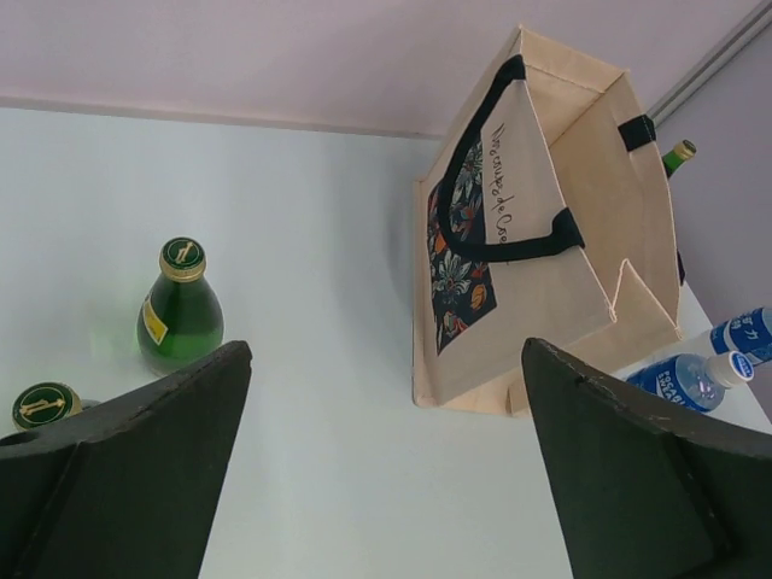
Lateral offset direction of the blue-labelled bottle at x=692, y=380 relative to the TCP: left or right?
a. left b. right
b. right
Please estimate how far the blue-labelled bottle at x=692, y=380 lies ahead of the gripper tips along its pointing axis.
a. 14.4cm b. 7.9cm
a. 14.4cm
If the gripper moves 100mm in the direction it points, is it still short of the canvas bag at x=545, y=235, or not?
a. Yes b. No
a. Yes
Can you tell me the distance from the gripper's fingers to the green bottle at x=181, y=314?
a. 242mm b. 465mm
a. 242mm
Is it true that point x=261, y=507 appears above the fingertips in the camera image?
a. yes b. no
b. no
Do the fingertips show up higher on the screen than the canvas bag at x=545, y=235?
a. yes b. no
b. no
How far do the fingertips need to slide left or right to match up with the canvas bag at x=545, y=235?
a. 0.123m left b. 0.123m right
b. 0.123m right
